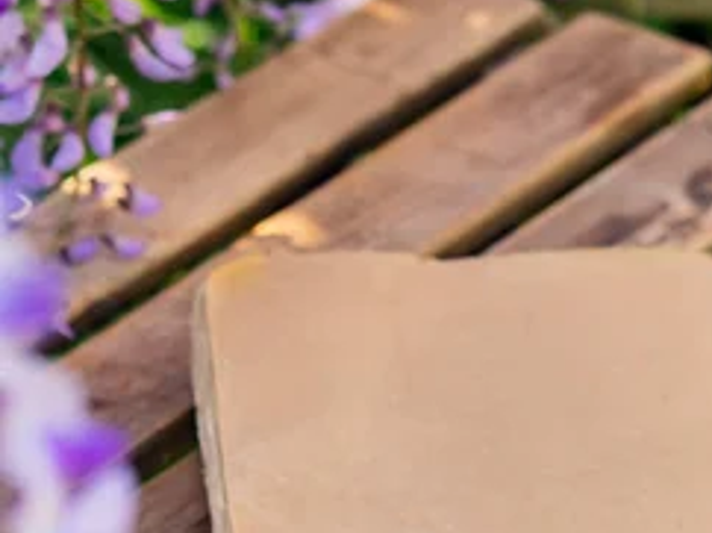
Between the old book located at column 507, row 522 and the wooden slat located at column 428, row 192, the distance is 188 mm.
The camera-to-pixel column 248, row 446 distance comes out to 994 mm.
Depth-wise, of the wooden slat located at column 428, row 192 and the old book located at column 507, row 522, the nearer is the old book.
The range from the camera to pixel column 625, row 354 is 1029 mm.
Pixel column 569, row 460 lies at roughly 998 mm from the camera.
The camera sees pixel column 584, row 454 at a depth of 1000 mm.
